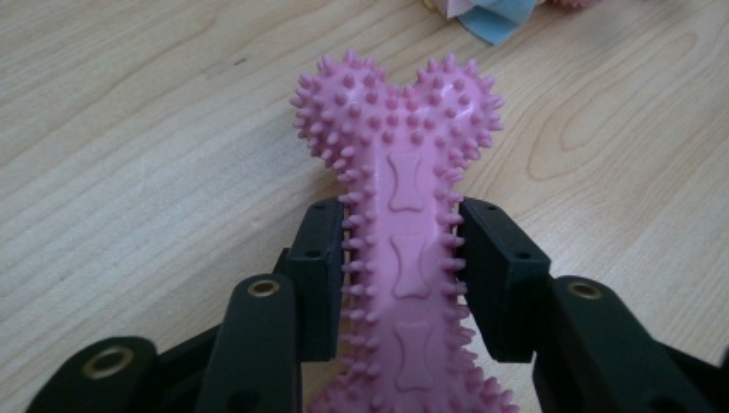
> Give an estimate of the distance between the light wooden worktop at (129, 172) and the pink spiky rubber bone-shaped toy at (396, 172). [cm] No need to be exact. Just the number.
10
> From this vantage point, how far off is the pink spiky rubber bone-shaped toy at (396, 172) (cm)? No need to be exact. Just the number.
8
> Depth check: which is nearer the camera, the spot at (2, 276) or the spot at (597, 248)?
spot at (2, 276)
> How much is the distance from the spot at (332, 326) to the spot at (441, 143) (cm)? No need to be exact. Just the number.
5
